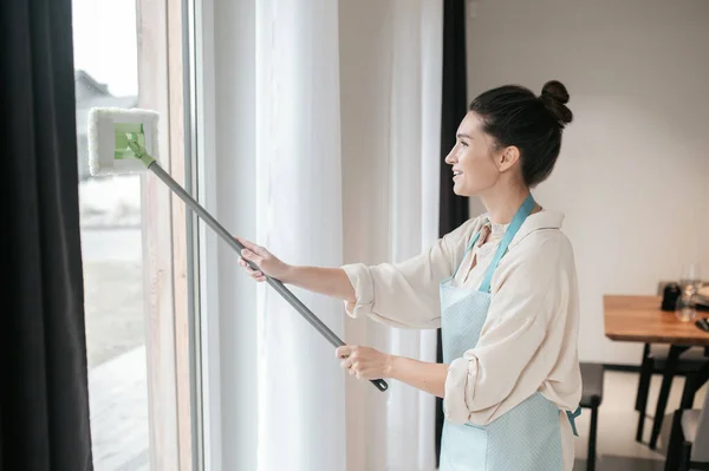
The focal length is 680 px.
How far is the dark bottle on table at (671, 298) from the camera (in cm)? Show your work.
Edges: (672, 282), (669, 311)
Physical span ≈ 13.2 cm
Apparent span = √((672 - 669)² + (311 - 282)²) = 29 px
Depth = focal length × physical span / apparent span = 680 × 13.2 / 29 = 309.5 cm
